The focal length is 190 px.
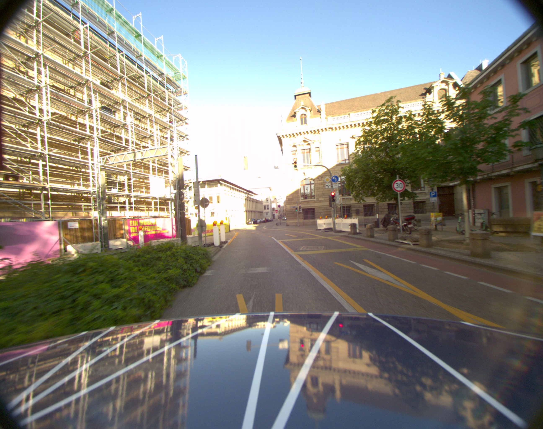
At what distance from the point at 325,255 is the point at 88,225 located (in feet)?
40.1

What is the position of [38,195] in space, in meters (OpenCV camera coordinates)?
(-15.68, -1.42, 12.75)

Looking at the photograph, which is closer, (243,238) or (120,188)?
(243,238)

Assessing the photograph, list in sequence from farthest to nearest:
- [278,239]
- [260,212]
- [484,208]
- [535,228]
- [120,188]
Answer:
[260,212], [120,188], [484,208], [278,239], [535,228]

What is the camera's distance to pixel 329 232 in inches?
637

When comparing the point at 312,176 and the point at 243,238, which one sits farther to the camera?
the point at 312,176

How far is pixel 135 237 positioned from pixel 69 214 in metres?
6.67

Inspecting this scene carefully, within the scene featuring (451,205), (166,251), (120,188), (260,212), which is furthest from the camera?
(260,212)

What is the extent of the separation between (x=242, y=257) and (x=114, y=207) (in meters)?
16.5

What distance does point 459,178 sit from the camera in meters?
7.30

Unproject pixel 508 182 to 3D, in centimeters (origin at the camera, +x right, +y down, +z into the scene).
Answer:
(1579, -229, 1279)

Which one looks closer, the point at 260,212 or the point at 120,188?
the point at 120,188

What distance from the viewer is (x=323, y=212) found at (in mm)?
29699

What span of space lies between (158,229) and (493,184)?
2471 centimetres

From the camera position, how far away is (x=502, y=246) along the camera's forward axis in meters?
8.25

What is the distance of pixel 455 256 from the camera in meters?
6.44

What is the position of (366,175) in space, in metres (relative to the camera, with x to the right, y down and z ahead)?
(6.45, -2.84, 13.13)

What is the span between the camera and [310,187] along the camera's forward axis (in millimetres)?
37298

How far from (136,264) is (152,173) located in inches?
825

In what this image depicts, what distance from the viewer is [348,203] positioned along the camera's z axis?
28842 millimetres

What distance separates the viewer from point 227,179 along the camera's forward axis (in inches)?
1836

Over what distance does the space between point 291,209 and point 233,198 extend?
875 inches

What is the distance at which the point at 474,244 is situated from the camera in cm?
537
